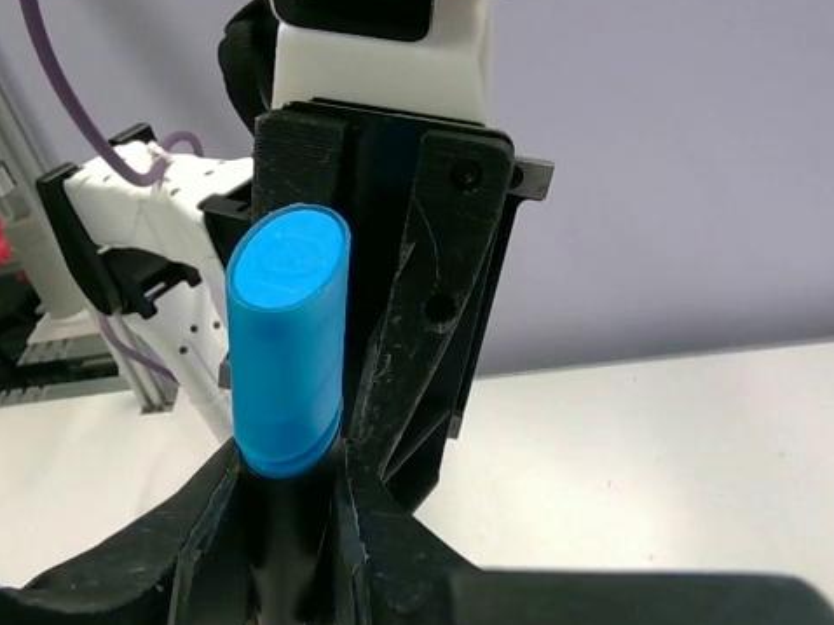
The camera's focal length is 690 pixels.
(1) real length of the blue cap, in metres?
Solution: 0.043 m
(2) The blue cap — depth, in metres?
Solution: 0.094 m
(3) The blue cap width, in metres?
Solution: 0.017 m
